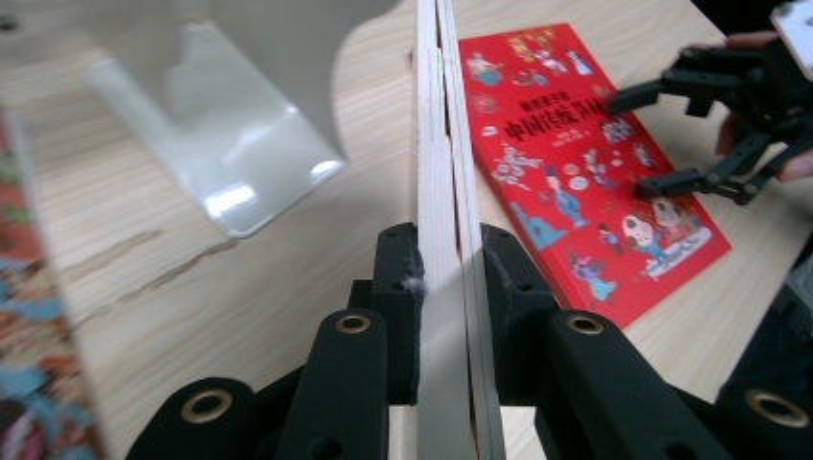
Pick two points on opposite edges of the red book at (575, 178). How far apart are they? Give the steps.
Physical span ≈ 24.2 cm
Edges: (473, 38), (662, 297)
Apparent span = √((662 - 473)² + (297 - 38)²) = 321 px
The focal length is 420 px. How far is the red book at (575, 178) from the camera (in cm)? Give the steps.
Distance from the camera = focal length · physical span / apparent span = 420 · 24.2 / 321 = 31.7 cm
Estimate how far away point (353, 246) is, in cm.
24.4
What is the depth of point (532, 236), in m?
0.28
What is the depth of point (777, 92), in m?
0.28
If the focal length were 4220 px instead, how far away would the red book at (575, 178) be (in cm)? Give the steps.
Distance from the camera = focal length · physical span / apparent span = 4220 · 24.2 / 321 = 318.1 cm
